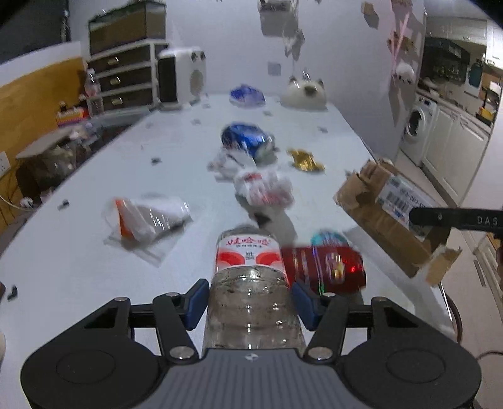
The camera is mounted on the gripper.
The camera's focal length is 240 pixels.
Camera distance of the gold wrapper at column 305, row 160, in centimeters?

About 43.0cm.

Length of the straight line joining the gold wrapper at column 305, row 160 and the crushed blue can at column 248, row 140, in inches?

About 4.5in.

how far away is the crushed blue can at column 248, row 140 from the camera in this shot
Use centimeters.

About 41.2cm.

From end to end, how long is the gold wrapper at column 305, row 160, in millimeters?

About 69mm.

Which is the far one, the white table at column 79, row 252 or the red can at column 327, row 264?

The white table.

